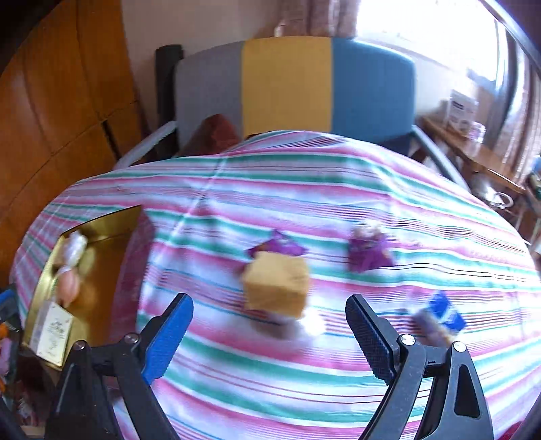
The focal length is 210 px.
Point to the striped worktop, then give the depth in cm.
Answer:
(338, 372), 17.7 cm

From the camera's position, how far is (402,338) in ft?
0.211

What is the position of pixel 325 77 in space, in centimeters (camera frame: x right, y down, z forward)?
(22.8, -63.5, 63.1)

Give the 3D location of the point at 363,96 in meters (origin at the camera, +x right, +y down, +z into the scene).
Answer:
(0.386, -0.566, 0.638)

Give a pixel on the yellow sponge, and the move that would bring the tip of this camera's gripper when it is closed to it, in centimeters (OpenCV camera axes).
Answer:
(276, 282), offset (0.5, 0.4, 5.0)

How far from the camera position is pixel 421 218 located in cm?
31.3

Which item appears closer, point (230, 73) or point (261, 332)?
point (261, 332)

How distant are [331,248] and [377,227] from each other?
0.078 metres

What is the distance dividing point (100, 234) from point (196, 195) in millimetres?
223

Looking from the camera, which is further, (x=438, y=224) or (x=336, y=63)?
(x=336, y=63)

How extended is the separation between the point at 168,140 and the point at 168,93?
27.9 centimetres

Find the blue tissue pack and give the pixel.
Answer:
(443, 312)

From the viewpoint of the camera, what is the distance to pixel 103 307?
0.234 metres

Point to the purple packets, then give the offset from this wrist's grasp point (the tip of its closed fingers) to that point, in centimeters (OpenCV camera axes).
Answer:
[368,254], offset (12.8, -1.3, 11.7)

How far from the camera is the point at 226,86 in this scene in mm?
738

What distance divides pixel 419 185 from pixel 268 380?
0.448 metres

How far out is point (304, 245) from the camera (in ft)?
0.961

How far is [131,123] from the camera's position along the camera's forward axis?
1.022m

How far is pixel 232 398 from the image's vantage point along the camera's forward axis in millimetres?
163

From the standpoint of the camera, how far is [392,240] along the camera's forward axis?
288 millimetres

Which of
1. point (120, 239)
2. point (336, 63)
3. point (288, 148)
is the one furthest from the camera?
point (336, 63)
